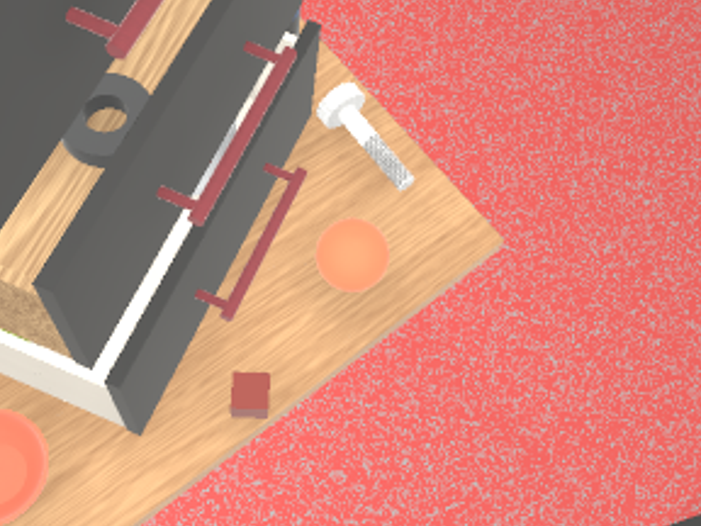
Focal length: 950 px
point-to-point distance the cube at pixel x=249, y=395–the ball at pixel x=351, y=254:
14.8 cm
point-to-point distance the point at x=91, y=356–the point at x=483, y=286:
133.9 cm
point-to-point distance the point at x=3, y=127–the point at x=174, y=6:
33.9 cm
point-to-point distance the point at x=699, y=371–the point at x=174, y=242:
134.3 cm
